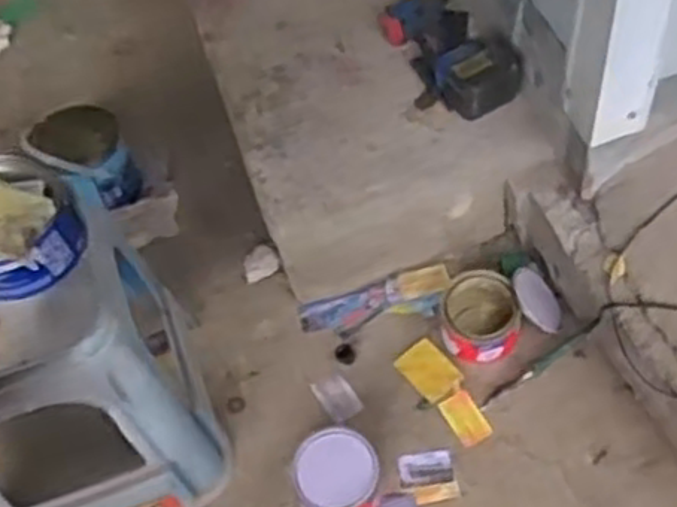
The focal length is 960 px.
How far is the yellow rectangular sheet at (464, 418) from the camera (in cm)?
155.9
